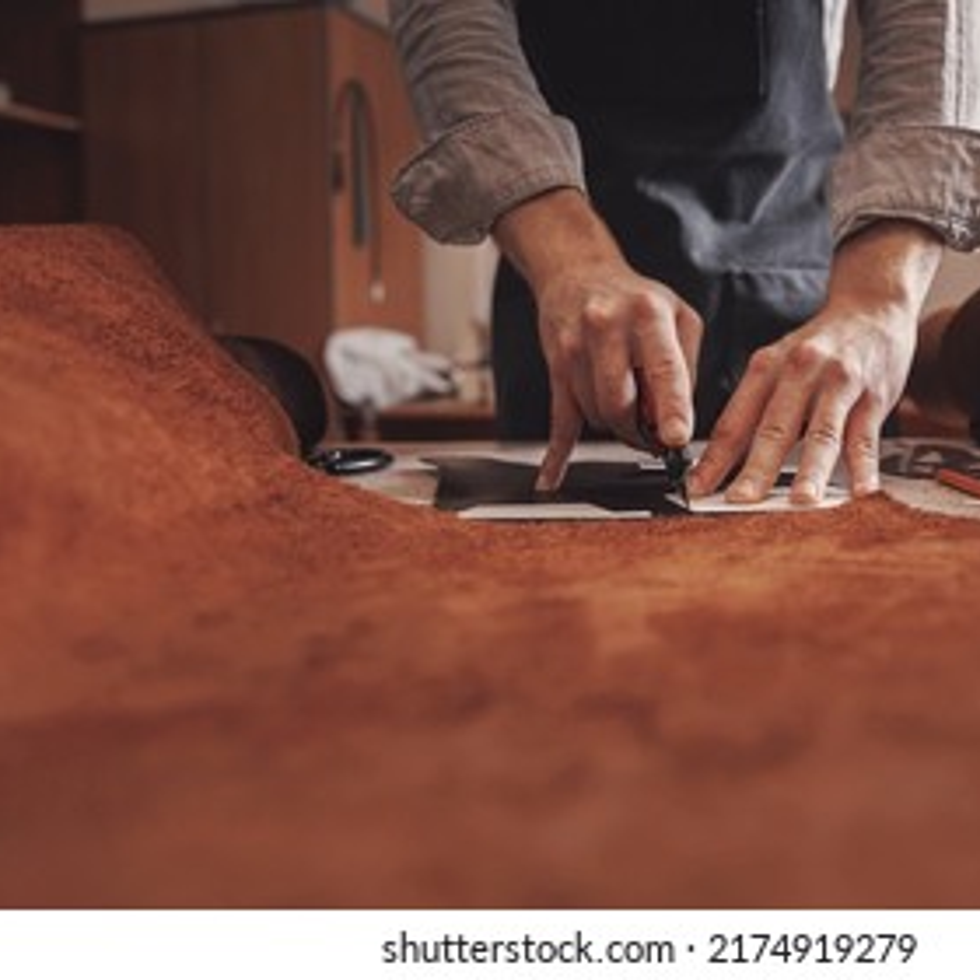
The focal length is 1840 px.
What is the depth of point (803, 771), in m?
0.687
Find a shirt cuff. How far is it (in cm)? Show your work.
Location: (488, 173)
Edges: (400, 208), (575, 134)
Size in pixels = √((575 - 400)² + (208 - 134)²) = 190 px
Actual size ≈ 14.2 cm
Distance from the camera = focal length × actual size / size in pixels = 1840 × 14.2 / 190 = 137.5 cm
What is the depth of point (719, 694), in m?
0.720
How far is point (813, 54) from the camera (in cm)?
183.1
